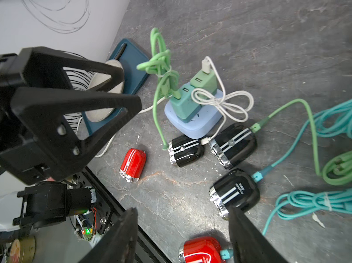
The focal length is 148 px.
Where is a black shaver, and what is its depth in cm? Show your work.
Pixel: (234, 193)
Edge pixels: (216, 205), (253, 180)
Apparent size = sqrt((253 - 216)**2 + (205 - 180)**2) = 45 px
Actual size ~ 6.7 cm
Distance from the camera = focal length * actual size / apparent size = 148 * 6.7 / 45 = 22.0 cm
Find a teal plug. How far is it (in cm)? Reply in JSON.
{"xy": [226, 252], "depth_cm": 21.8}
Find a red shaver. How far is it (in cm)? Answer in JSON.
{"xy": [201, 250], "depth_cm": 22.5}
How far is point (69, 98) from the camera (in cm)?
9.8
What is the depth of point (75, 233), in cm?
43.2
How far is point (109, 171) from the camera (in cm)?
42.3
